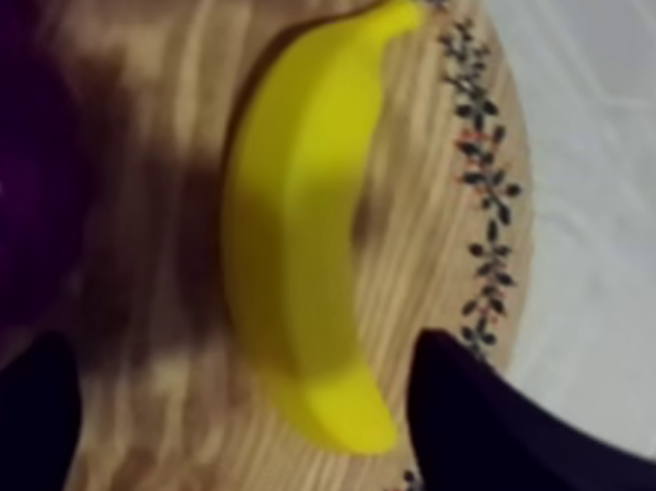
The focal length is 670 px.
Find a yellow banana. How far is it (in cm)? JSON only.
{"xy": [302, 223], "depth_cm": 16.6}
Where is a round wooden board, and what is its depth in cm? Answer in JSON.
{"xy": [146, 17], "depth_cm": 16.6}
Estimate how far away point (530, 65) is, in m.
0.237
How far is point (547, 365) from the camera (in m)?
0.290
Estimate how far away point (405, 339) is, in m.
0.232
